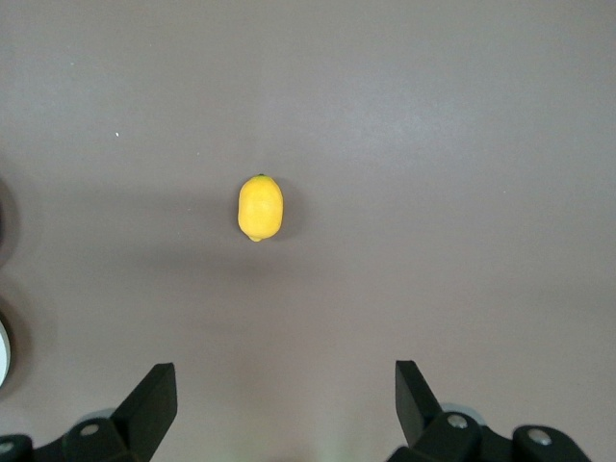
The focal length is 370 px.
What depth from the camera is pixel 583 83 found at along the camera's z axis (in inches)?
19.80

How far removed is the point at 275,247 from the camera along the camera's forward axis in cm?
56.4

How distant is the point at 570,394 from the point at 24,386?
2.984 ft

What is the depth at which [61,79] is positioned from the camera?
52.1 centimetres

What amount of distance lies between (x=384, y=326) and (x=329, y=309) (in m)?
0.091

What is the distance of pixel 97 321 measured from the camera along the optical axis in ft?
1.962

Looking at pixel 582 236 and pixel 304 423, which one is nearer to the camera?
pixel 582 236

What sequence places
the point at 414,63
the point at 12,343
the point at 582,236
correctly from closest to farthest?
the point at 414,63 < the point at 582,236 < the point at 12,343

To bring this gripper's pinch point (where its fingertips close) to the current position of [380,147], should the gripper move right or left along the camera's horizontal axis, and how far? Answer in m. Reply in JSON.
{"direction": "right", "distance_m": 0.110}

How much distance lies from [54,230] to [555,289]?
0.775 metres

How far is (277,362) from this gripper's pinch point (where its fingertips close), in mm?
467

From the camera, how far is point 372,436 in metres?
0.628

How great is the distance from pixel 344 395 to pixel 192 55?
0.567 meters

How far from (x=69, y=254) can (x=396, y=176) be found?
0.513m

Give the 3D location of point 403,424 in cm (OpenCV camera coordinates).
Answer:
(3.3, 6.9, 13.2)

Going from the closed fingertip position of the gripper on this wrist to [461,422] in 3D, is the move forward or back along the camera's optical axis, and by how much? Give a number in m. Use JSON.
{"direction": "back", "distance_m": 0.061}

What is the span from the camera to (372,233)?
1.820 ft

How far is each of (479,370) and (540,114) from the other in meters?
0.398

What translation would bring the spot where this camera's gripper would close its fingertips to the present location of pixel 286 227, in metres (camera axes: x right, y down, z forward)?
(-0.025, -0.067, 0.393)

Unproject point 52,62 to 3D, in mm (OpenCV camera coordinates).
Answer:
(-361, -239, 516)

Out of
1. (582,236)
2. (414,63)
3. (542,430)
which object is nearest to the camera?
(542,430)

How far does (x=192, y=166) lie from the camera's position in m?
0.542

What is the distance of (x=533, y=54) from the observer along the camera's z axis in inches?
19.57

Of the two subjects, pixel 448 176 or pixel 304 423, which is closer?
pixel 448 176

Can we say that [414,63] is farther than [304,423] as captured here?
No

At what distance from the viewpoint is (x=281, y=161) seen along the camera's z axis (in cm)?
53.7

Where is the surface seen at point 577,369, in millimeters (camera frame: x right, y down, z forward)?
(429, 219, 591)
